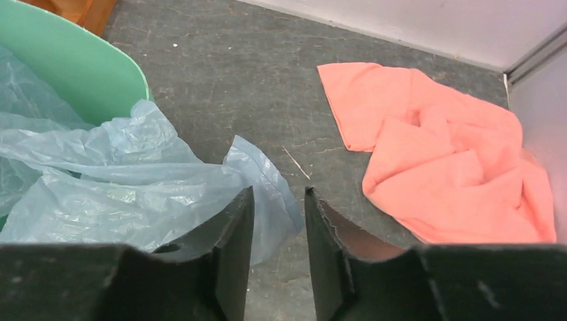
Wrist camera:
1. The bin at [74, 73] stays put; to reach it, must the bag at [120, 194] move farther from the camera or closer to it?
Farther
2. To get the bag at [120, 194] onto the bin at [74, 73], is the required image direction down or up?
Up
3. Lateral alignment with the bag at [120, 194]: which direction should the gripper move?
Left
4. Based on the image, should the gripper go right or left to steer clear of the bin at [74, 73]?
Right
